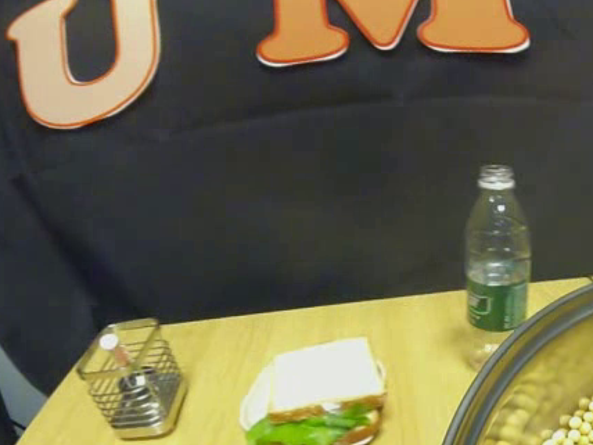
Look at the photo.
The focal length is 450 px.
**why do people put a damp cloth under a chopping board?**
to stop it slipping

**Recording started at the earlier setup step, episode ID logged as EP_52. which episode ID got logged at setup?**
EP_52

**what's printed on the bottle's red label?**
the label is green, not red

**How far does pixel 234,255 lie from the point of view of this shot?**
It's about 660 millimeters away.

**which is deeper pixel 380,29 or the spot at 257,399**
Pixel 380,29, it's more distant.

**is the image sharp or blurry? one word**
Blurry

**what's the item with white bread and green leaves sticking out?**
a sandwich

